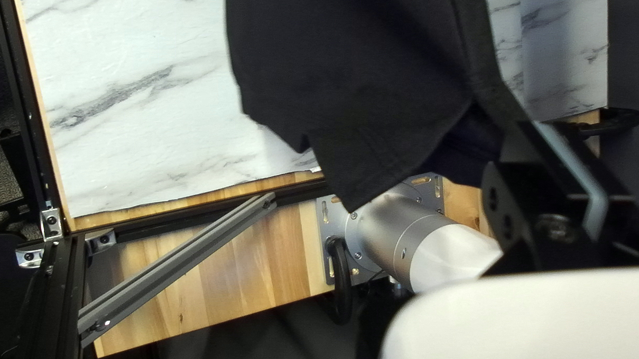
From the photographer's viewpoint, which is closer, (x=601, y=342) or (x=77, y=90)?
(x=601, y=342)

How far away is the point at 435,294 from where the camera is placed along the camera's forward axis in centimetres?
8.1

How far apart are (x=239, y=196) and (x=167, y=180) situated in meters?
0.088

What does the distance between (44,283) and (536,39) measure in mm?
679

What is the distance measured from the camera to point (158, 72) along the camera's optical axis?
609 mm

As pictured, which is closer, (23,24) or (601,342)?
(601,342)

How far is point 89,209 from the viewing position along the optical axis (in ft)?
2.021

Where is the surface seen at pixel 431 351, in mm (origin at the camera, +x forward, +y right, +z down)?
(72, 14, 22)

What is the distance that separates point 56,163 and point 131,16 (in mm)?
178

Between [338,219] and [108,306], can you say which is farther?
[338,219]

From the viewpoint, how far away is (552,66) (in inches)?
31.33

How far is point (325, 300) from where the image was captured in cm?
78.9

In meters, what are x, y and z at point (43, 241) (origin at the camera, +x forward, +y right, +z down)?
(0.595, -0.295, 0.066)

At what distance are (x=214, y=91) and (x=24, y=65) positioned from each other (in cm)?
19.8

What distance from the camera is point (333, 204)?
0.721 m

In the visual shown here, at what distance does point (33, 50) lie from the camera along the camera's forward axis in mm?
561

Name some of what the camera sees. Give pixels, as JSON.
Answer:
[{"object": "t-shirt", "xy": [346, 8]}]

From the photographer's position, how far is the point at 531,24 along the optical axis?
0.768 metres
